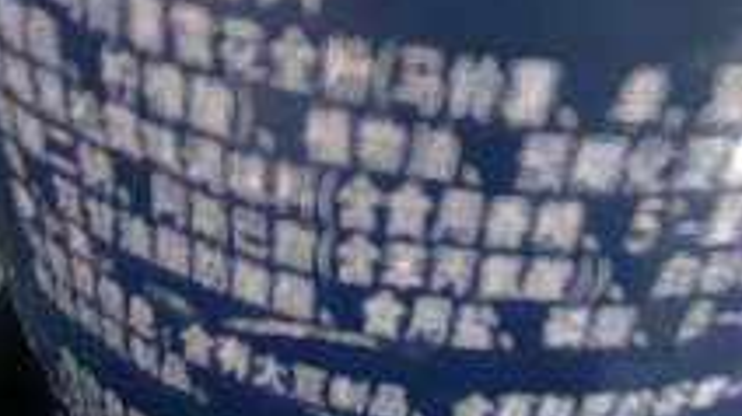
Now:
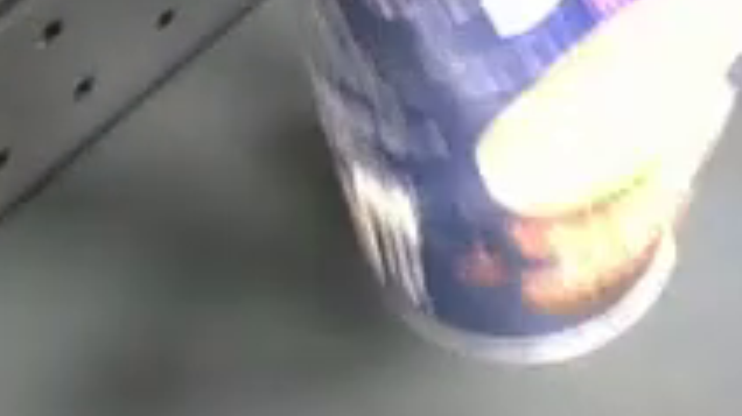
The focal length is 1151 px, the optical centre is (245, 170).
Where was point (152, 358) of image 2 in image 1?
out of view
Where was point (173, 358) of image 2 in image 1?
out of view
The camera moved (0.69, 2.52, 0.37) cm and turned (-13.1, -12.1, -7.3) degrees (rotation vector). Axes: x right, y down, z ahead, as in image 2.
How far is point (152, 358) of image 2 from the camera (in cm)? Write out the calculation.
Match in image 1: out of view, so can't triangulate
Depth by eye ≈ 24.6 cm
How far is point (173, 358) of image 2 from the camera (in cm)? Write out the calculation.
Match in image 1: out of view, so can't triangulate
Depth by eye ≈ 24.5 cm
